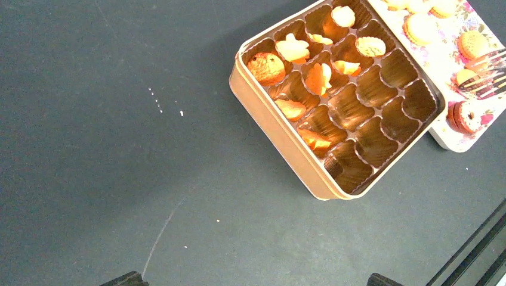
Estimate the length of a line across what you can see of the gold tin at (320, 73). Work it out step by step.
Real size ≈ 17.9 cm
Edge pixels: (279, 22), (393, 164)
Apparent size = √((393 - 279)² + (164 - 22)²) = 182 px
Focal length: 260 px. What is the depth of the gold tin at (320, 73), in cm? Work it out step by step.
Depth = focal length × real size / apparent size = 260 × 17.9 / 182 = 25.6 cm
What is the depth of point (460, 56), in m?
0.386
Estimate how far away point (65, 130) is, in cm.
24.2
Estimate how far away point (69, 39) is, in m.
0.261
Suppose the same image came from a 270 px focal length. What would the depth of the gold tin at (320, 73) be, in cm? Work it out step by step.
Depth = focal length × real size / apparent size = 270 × 17.9 / 182 = 26.6 cm
